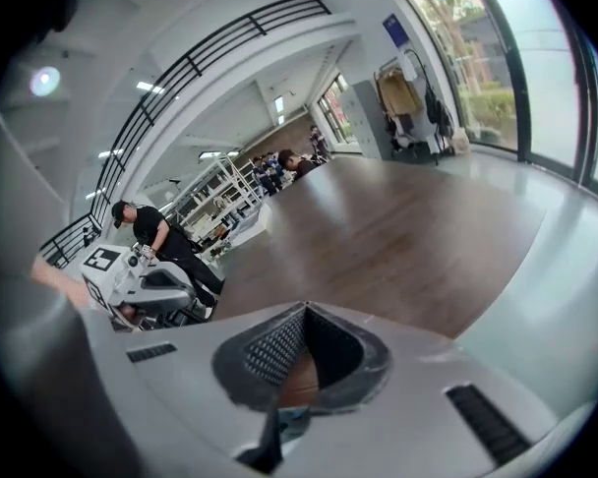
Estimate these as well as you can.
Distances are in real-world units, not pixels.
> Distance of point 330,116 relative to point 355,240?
about 5781 mm
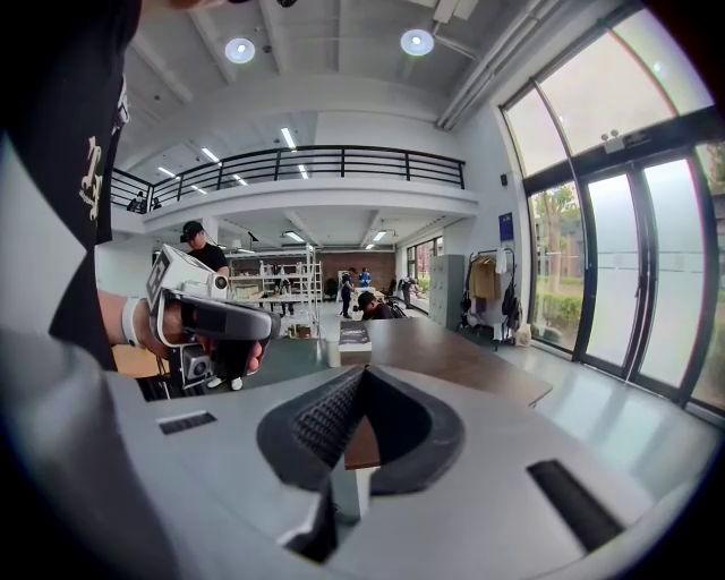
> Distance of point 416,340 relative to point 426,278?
about 4800 mm
